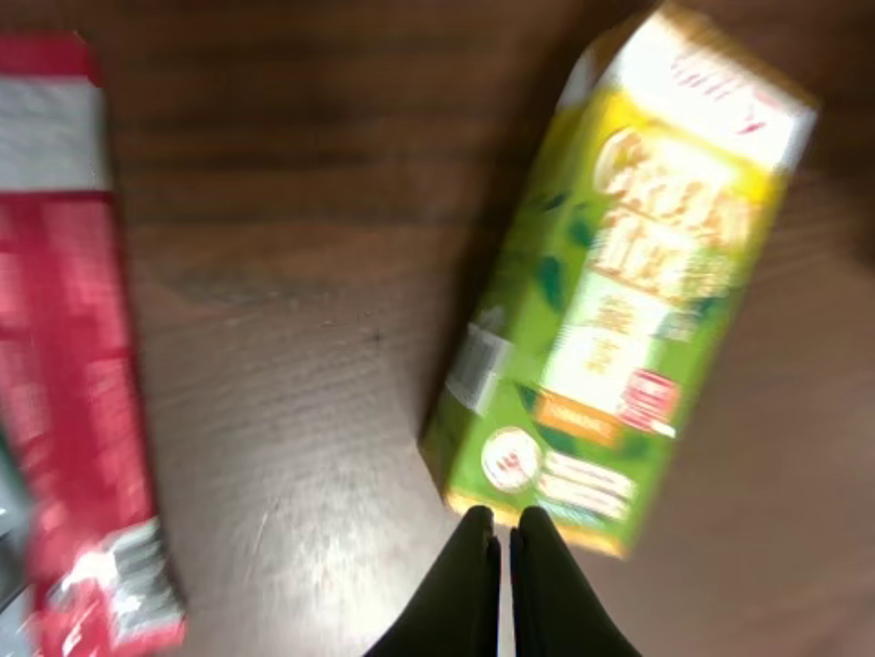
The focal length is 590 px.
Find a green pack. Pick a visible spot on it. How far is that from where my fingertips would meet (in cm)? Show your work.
Where the fingertips would meet: pixel (494, 539), depth ≈ 9.5 cm
Green pack: pixel (671, 146), depth ≈ 14.9 cm
Forward = object depth − fingertip depth = 14.9 − 9.5 = 5.4 cm
Right of the fingertips ≈ 4.4 cm
Down from the fingertips ≈ -8.0 cm
Distance = √(forward² + right² + down²) = √(5.4² + 4.4² + (-8.0)²) = 10.6 cm
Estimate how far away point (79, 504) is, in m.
0.139
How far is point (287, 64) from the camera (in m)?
0.151
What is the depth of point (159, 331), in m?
0.152
